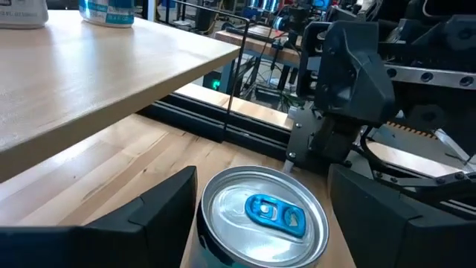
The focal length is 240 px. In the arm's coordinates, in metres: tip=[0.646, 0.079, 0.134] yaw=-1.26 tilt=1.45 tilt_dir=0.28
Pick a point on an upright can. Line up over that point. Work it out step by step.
Upright can: at (265, 216)
Going straight down, the gripper lands at: (261, 177)
Offset right in the picture: about 0.001 m
Offset up in the picture: about -0.021 m
Picture right, in the arm's axes = (cos(yaw), sin(yaw)) = (cos(-1.26), sin(-1.26)) = (0.306, -0.952)
Picture up, in the arm's axes = (-sin(yaw), cos(yaw)) = (0.952, 0.306)
Move = offset right * picture right + offset up * picture up = 0.001 * (0.306, -0.952) + (-0.021) * (0.952, 0.306) = (-0.020, -0.007) m
New position = tip + move = (0.646, 0.079) + (-0.020, -0.007) = (0.626, 0.072) m
Distance to move = sqrt((-0.020)^2 + (-0.007)^2) = 0.021 m
Lined up before moving (within 0.02 m)? 0.021 >= 0.02, so no
